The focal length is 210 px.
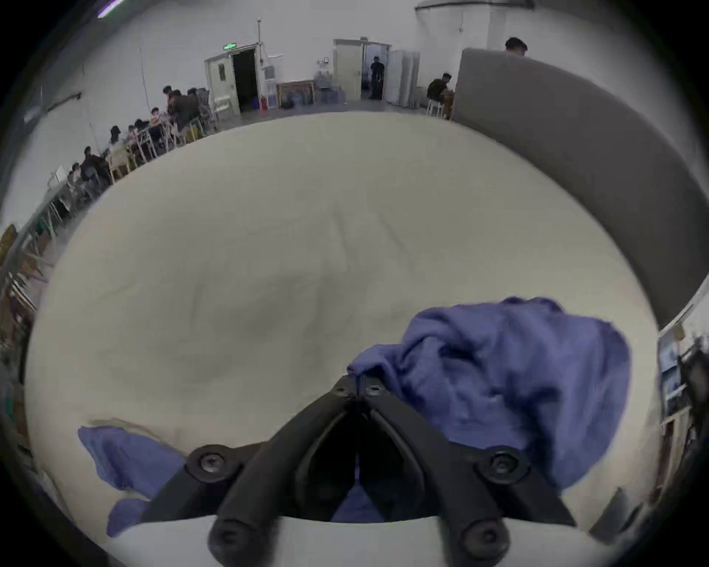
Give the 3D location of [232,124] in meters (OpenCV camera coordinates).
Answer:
(-2.764, -3.613, 3.304)

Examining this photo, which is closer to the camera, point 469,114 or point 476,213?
point 476,213

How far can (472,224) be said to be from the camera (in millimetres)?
302

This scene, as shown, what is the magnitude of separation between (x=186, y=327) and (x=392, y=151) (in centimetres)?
57.9

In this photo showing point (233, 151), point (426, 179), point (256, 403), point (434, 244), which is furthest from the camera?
point (233, 151)

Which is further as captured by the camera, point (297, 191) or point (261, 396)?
point (297, 191)

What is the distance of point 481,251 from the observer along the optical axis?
0.870 ft

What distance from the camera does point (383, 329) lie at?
0.19 meters

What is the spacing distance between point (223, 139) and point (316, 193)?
0.71m

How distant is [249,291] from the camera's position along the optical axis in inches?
7.99

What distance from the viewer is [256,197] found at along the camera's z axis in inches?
12.34

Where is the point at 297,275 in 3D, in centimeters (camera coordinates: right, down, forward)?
(-6.1, -0.9, 21.9)

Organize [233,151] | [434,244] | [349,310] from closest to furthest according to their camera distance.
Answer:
[349,310] < [434,244] < [233,151]

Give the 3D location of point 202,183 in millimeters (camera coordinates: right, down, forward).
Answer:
(-350, -233, 365)

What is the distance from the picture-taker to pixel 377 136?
1.866 feet

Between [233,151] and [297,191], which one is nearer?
[297,191]

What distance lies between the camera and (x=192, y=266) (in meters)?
0.22

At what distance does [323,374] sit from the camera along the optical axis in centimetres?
16.1

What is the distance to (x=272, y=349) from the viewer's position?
0.17m

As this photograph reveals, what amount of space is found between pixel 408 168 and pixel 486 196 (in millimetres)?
186

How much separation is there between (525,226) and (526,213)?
3.03 inches

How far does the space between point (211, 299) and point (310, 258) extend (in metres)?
0.12

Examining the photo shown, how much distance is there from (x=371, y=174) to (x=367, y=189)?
0.229ft
